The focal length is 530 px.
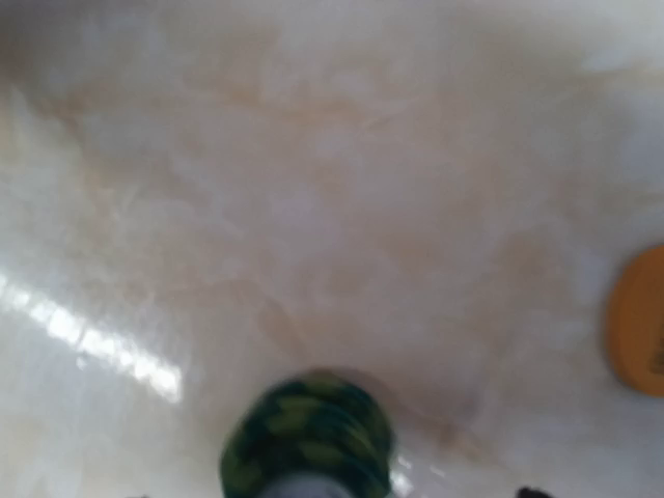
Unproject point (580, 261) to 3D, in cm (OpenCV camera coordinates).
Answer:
(7.5, 0.4, 14.7)

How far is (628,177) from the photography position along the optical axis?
147mm

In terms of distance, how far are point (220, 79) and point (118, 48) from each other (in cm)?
3.0

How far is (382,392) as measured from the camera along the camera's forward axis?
145mm

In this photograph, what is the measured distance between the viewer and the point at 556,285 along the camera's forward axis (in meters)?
0.147

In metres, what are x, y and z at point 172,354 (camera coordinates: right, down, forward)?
(-0.042, 0.029, 0.141)

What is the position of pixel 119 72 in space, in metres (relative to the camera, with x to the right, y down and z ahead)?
(-0.056, -0.048, 0.134)

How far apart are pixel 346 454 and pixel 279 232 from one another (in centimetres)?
5.9

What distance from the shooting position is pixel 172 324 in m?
0.140

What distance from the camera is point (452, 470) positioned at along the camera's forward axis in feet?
0.486

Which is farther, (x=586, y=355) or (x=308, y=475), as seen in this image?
(x=586, y=355)

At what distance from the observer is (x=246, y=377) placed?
142mm

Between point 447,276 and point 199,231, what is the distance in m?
0.069

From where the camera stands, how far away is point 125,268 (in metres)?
0.138

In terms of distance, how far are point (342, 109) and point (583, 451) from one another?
0.419 feet

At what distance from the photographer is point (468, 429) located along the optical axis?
148 millimetres

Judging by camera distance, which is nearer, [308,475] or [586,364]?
[308,475]

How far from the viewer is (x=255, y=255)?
140 mm

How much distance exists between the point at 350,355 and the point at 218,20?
0.323ft
